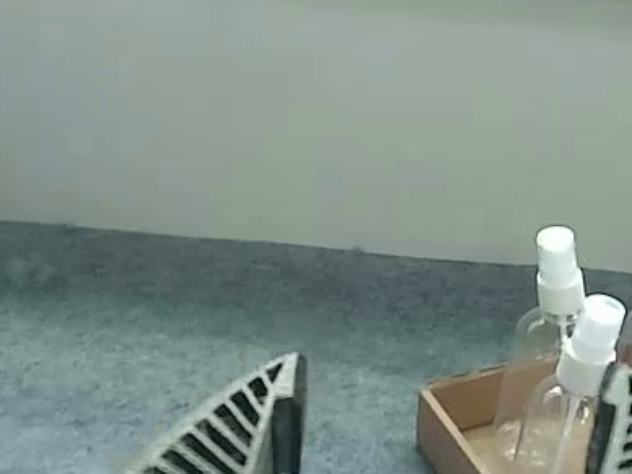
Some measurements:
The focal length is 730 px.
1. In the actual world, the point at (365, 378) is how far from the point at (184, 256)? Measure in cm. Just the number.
20.1
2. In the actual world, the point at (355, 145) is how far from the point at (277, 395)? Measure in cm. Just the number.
47.1
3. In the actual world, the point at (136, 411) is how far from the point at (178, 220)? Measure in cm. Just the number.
21.9
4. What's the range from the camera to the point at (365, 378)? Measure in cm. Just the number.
47.3
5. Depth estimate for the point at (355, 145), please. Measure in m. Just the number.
0.574
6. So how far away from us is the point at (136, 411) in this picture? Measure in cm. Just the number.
44.3
